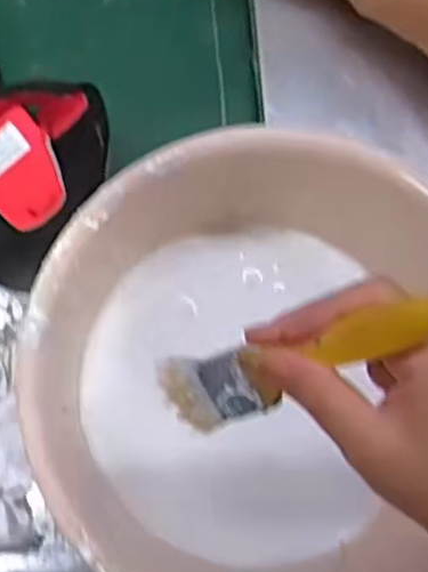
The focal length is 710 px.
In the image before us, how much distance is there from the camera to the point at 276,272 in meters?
0.544

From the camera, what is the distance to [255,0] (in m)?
0.632

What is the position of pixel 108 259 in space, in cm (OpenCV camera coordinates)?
(-7.3, -1.7, 48.2)

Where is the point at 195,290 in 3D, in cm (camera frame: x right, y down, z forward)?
(-1.6, 0.5, 53.4)

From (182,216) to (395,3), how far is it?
22.9 cm

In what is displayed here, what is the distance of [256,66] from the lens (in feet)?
2.036

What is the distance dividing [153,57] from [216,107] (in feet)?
0.244

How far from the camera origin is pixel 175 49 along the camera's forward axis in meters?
0.645

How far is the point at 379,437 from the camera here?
0.312m

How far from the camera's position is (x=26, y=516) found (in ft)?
1.587

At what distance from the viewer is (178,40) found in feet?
2.121

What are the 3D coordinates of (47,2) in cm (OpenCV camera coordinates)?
(-14.7, -24.5, 62.9)

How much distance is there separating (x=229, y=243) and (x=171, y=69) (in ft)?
0.637

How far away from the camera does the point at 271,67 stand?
645mm

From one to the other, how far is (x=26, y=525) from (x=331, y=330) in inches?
11.40

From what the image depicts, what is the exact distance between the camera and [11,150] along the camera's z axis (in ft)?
1.778
